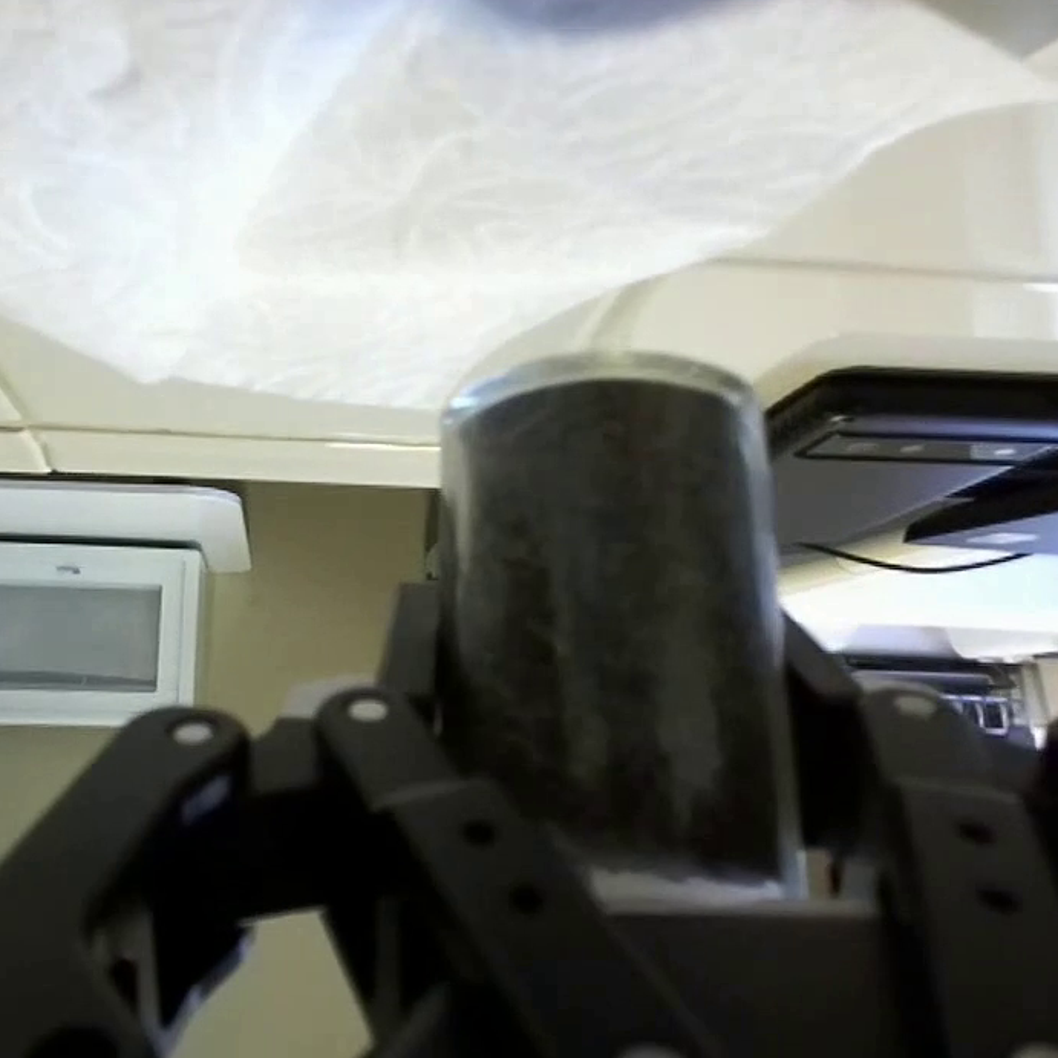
- Not the length, the width: how wide is the bottle, in millimetres?
- 41 millimetres.
- Work out how far the bottle is from the camera's viewpoint. In millimetres, please.
- 127 millimetres.
- What distance separates the white sheet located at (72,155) from the camera, in millimetres?
- 171 millimetres.
- Sanity check: how long is the bottle really, in millimetres?
- 58 millimetres.
